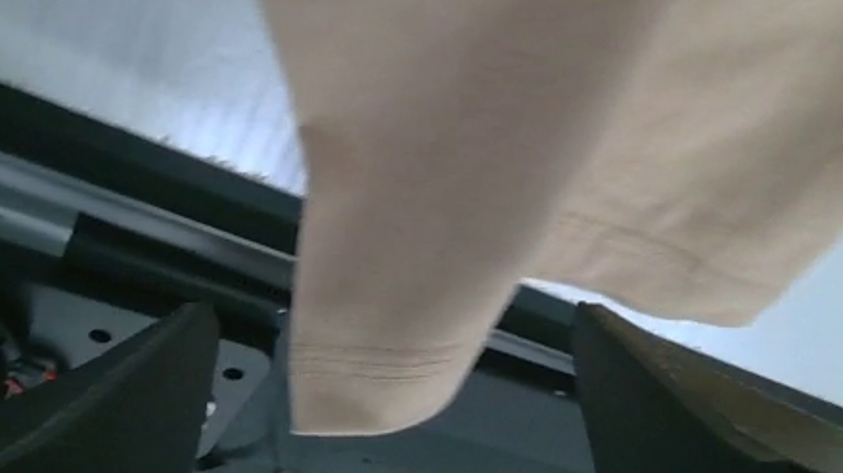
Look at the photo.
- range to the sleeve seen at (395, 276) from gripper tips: 4.7 cm
